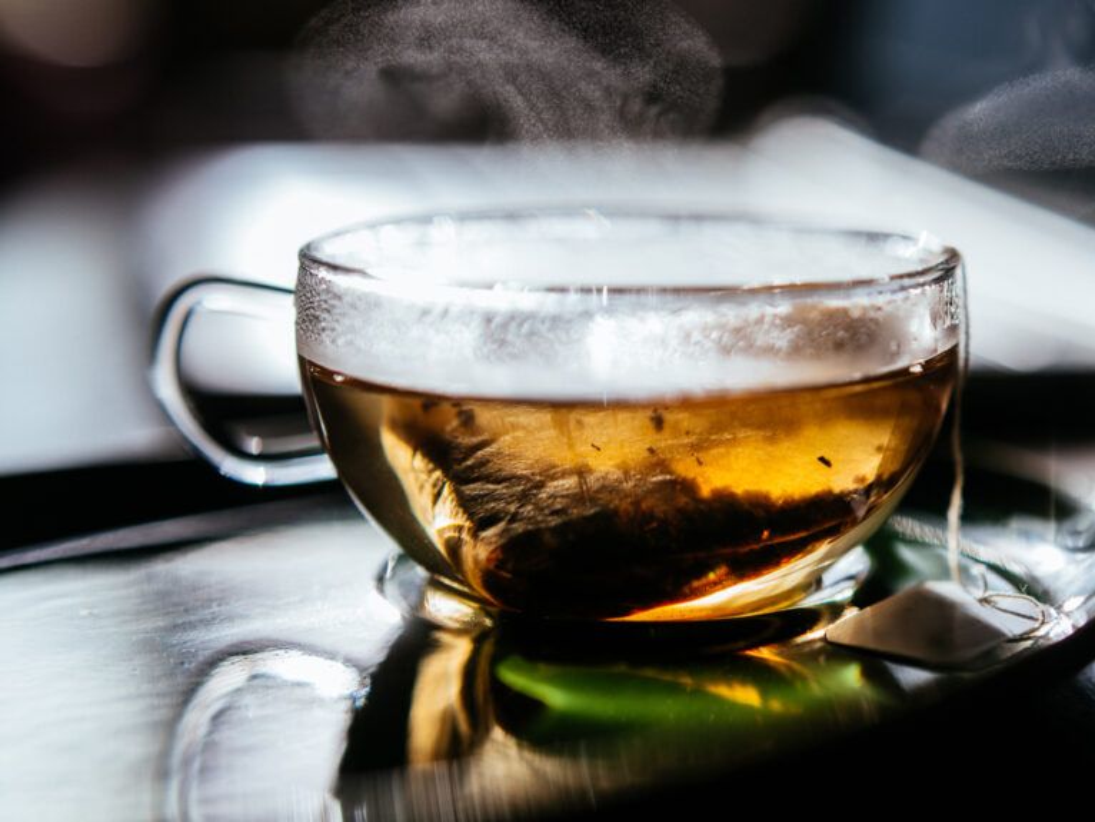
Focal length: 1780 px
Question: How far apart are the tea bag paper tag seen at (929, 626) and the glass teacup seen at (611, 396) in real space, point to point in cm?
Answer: 6 cm

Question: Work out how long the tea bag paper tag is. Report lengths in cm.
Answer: 3 cm

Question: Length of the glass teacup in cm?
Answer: 12 cm

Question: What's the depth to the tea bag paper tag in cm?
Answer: 25 cm

